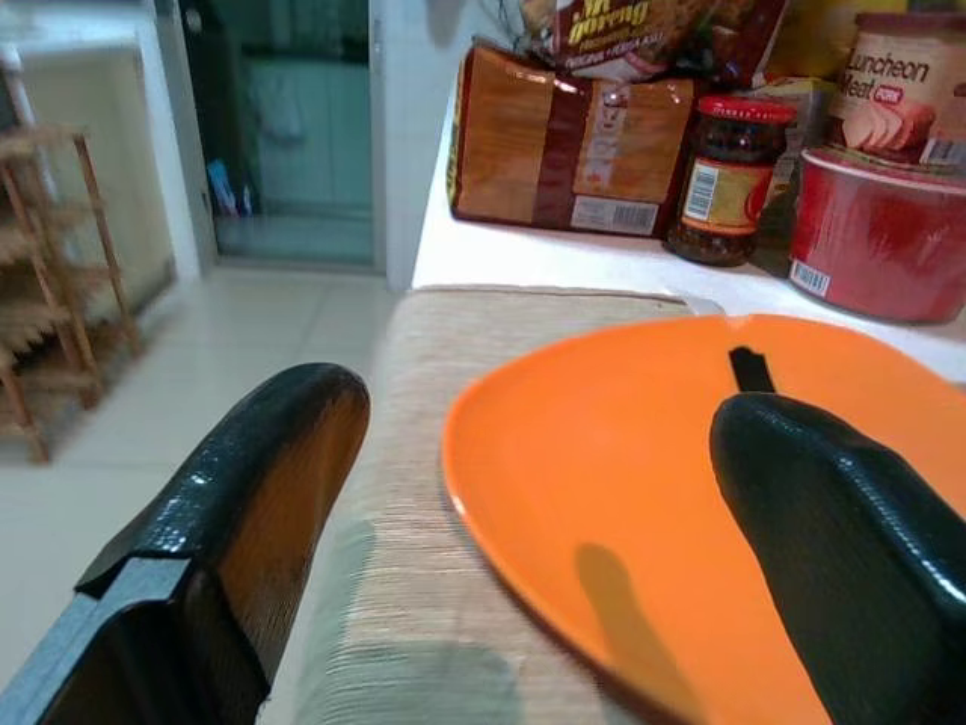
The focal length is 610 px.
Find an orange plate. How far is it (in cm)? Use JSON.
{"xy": [581, 484], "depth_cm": 21.2}
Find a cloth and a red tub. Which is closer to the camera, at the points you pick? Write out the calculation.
Cloth: pixel (417, 635), depth ≈ 16.2 cm
Red tub: pixel (880, 233), depth ≈ 35.2 cm
Comparison: 16.2 < 35.2
Closer to the camera: cloth
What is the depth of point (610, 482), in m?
0.214
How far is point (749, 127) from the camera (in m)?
0.395
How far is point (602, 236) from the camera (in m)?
0.482
